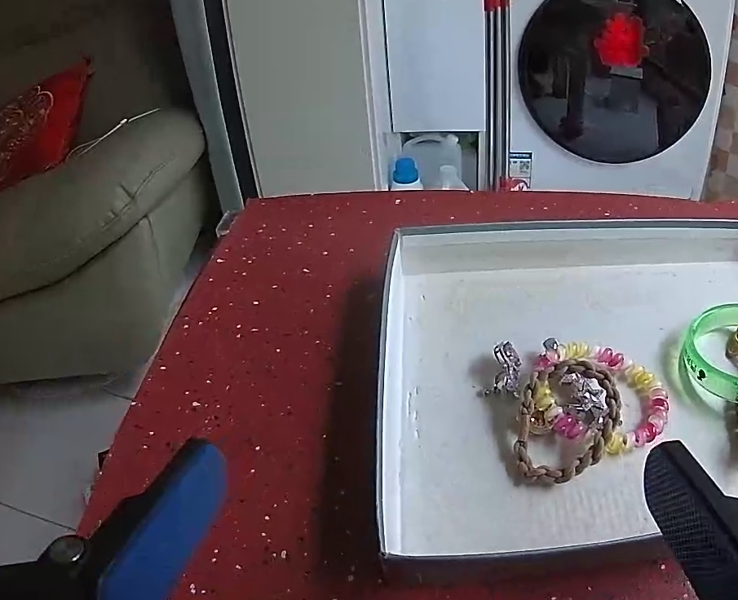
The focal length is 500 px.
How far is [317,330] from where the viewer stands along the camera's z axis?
310 millimetres

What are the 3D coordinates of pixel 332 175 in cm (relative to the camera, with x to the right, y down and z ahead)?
(-7.8, -25.4, 101.0)

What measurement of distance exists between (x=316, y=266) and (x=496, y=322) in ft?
0.46

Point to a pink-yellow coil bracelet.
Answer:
(641, 394)

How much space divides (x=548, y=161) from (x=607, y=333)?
3.420ft

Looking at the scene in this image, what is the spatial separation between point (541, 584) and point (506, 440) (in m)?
0.07

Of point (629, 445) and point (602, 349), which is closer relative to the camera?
point (629, 445)

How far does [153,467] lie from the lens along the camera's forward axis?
244 millimetres

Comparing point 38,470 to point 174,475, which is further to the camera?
point 38,470

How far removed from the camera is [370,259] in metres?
0.36

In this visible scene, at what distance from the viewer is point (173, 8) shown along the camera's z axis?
2.718 feet

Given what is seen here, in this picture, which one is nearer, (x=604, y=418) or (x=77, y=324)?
(x=604, y=418)

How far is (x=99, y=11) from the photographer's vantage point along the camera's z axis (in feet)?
3.51

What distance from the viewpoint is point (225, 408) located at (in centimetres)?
27.1

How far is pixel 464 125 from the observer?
1216 millimetres

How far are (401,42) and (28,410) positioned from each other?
4.203ft

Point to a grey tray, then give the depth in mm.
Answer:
(633, 229), 300 mm

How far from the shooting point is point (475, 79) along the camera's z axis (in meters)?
1.13

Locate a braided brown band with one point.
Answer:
(547, 463)

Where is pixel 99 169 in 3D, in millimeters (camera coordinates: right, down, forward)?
(-472, -221, 760)
